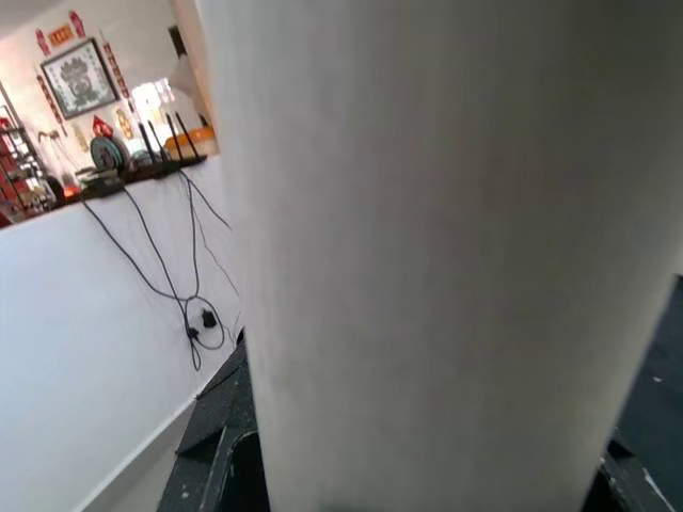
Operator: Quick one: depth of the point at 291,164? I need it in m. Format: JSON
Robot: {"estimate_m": 0.046}
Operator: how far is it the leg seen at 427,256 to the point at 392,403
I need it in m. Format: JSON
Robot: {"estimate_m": 0.019}
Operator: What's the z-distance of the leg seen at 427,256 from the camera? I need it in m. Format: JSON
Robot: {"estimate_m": 0.046}
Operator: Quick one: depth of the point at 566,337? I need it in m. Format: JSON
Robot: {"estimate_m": 0.048}
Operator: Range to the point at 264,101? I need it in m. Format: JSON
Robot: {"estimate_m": 0.045}
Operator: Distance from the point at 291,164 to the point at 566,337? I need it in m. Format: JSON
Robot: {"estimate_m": 0.036}
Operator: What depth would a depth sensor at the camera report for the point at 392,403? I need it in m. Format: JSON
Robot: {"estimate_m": 0.052}
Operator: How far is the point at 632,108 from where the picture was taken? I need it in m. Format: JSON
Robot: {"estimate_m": 0.042}
